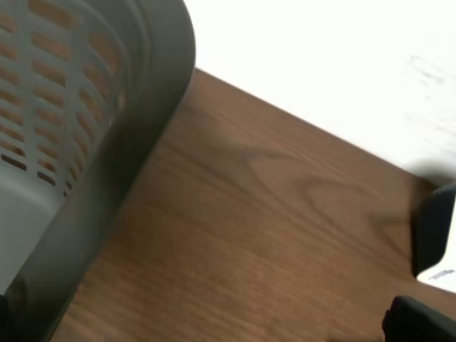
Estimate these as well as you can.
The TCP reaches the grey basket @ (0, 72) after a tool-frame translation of 0.128 m left, 0.024 m up and 0.192 m forward.
